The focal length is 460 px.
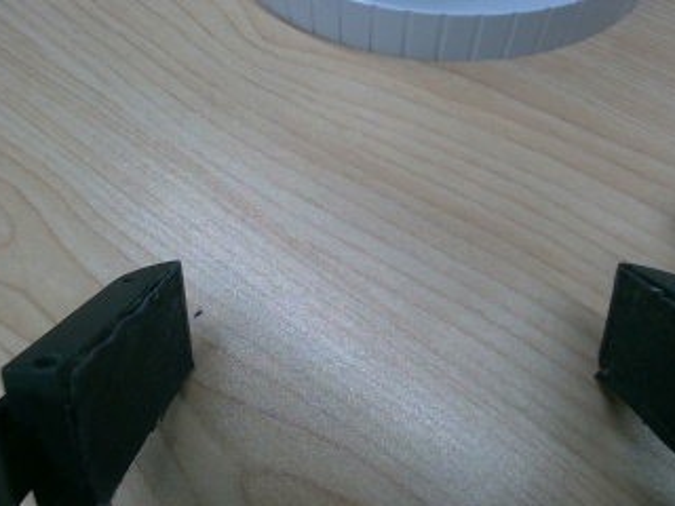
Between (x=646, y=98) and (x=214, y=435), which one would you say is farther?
(x=646, y=98)

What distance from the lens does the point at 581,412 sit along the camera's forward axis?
90 mm

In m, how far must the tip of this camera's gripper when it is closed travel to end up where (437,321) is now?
0.017

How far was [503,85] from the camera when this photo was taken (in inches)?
5.23

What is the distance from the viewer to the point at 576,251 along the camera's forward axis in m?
0.107

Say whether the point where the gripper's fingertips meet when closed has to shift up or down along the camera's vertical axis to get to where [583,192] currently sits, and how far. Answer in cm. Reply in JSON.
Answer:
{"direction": "up", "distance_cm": 2.2}

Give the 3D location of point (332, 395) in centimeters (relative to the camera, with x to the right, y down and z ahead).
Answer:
(-0.1, 2.9, 9.4)

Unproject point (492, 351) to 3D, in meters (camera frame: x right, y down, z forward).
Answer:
(0.033, 0.021, 0.097)

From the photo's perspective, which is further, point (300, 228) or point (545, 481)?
point (300, 228)

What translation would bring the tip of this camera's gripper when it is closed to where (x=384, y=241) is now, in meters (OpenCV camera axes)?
(-0.001, -0.009, -0.002)

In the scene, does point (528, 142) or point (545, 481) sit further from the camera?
point (528, 142)

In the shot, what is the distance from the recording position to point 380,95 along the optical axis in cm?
13.3

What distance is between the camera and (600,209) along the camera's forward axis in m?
0.112

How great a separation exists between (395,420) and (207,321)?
4.6 centimetres

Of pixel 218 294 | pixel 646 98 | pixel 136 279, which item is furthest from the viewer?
pixel 646 98

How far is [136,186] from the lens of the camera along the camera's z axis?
121 millimetres

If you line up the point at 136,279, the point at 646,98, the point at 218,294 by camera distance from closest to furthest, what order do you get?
the point at 136,279 → the point at 218,294 → the point at 646,98

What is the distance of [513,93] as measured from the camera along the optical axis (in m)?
0.131

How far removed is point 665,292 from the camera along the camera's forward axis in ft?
0.227

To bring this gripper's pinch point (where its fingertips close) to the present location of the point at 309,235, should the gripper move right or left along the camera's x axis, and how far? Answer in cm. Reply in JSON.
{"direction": "left", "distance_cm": 2.0}

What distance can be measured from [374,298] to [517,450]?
0.138 ft

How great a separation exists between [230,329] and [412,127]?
0.072 m

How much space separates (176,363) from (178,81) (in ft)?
0.304

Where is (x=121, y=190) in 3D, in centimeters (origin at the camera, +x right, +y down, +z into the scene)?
(-5.6, -1.6, 12.1)

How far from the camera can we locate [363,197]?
117 millimetres

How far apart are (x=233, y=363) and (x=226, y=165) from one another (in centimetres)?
5.4

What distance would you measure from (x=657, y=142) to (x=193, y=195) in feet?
0.411
